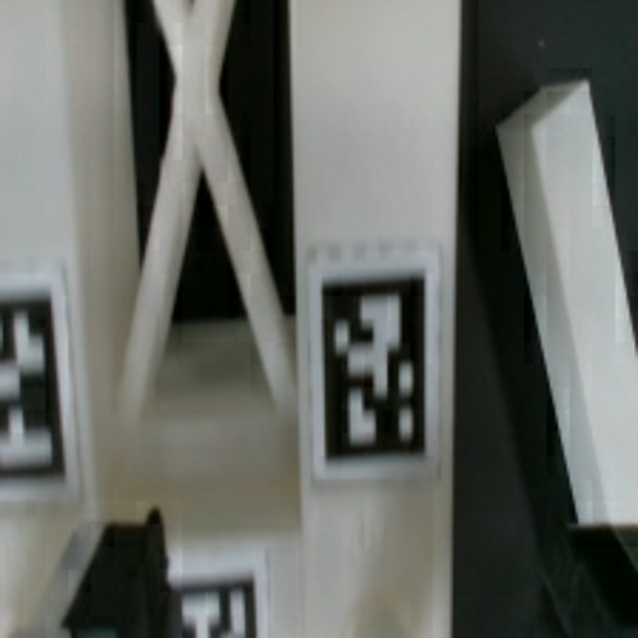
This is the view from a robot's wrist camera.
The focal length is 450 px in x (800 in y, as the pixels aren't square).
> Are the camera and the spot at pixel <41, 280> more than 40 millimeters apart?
yes
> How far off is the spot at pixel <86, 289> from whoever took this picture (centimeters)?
8.6 centimeters
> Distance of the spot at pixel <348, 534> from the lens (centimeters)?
8.9 centimeters
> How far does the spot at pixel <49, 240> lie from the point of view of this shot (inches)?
3.2 inches
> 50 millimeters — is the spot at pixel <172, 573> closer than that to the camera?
no
